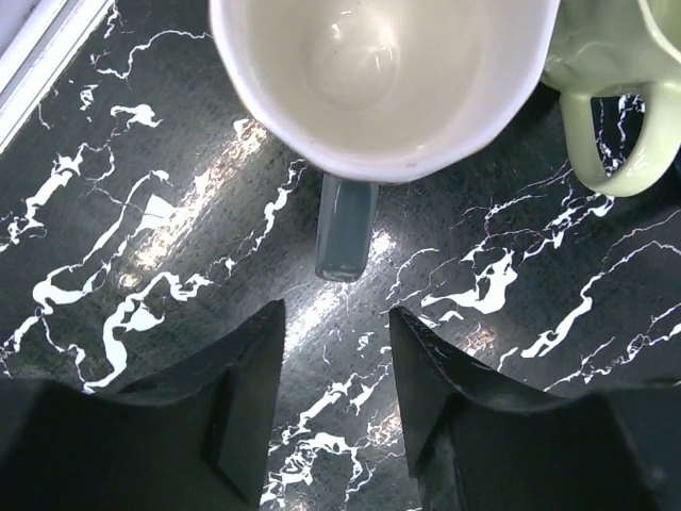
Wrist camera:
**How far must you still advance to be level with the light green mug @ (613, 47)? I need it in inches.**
That'd be 2.5 in.

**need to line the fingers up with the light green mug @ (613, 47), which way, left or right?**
The light green mug @ (613, 47)? right.

